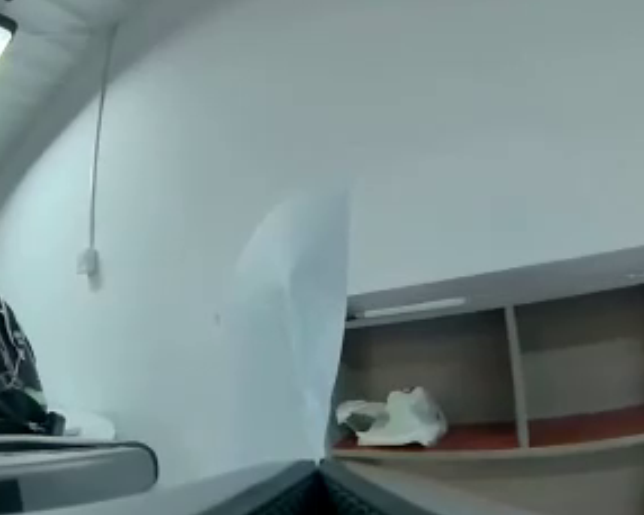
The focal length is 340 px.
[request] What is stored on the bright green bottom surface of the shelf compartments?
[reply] The bottom surface of the compartments is reddish rather than green, and a crumpled white item rests on it.
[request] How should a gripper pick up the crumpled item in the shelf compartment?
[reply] Gently pinch a raised fold.
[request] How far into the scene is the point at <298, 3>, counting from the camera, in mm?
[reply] ~913 mm
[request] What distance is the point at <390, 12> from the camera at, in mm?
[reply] ~767 mm
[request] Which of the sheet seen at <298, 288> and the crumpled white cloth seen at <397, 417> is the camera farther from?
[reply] The crumpled white cloth
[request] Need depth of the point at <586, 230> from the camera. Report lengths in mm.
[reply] ~518 mm
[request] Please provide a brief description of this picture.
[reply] The picture shows part of a room with a pale wall, an open shelving unit on the right, a thin upright sheet beside it, and some dark items at the left edge.
